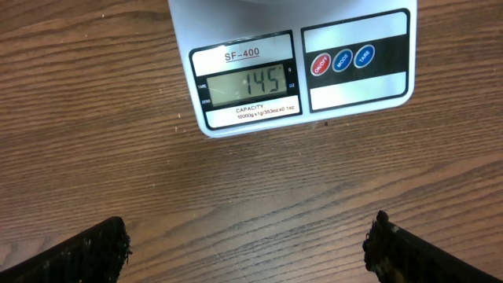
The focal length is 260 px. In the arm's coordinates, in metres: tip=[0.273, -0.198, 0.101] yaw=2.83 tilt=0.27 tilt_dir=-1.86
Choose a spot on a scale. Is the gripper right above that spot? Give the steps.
Scale: at (294, 62)
Spot straight below the gripper: (252, 159)
Error right in the image: about 0.026 m
Error up in the image: about 0.072 m
Image right, in the arm's axes = (cos(yaw), sin(yaw)) = (cos(2.83), sin(2.83)) = (-0.952, 0.307)
Image up, in the arm's axes = (-sin(yaw), cos(yaw)) = (-0.307, -0.952)
Move = error right * image right + error up * image up = 0.026 * (-0.952, 0.307) + 0.072 * (-0.307, -0.952) = (-0.047, -0.061) m
Goal = tip + move = (0.273, -0.198) + (-0.047, -0.061) = (0.226, -0.259) m
Length of the move = sqrt((-0.047)^2 + (-0.061)^2) = 0.077 m
Lined up (within 0.02 m)? 0.077 >= 0.02, so no
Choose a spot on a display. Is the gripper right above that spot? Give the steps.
Display: at (241, 86)
Spot straight below the gripper: (252, 159)
Error right in the image: about -0.008 m
Error up in the image: about 0.055 m
Image right, in the arm's axes = (cos(yaw), sin(yaw)) = (cos(2.83), sin(2.83)) = (-0.952, 0.307)
Image up, in the arm's axes = (-sin(yaw), cos(yaw)) = (-0.307, -0.952)
Move = error right * image right + error up * image up = -0.008 * (-0.952, 0.307) + 0.055 * (-0.307, -0.952) = (-0.009, -0.055) m
Goal = tip + move = (0.273, -0.198) + (-0.009, -0.055) = (0.264, -0.253) m
Length of the move = sqrt((-0.009)^2 + (-0.055)^2) = 0.056 m
Lined up (within 0.02 m)? 0.056 >= 0.02, so no
